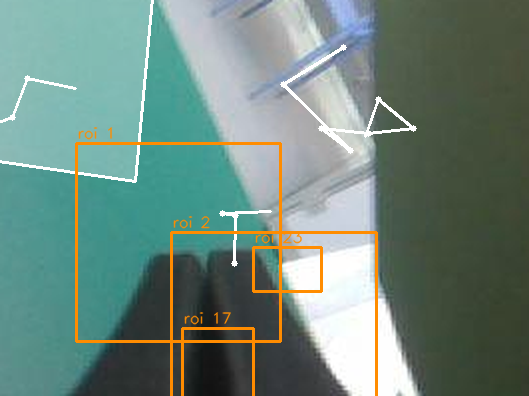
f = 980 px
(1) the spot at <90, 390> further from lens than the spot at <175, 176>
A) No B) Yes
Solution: A
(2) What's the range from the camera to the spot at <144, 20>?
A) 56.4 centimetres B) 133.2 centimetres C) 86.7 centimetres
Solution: C
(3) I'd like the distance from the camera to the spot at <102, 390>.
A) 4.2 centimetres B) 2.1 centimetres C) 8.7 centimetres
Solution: C
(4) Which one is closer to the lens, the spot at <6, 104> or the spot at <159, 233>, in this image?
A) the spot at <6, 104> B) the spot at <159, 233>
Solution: A
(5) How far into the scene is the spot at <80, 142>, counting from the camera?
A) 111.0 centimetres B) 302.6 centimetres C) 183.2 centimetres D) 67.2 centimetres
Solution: D
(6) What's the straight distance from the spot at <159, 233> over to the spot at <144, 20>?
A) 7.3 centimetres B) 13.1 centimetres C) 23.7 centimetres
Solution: C
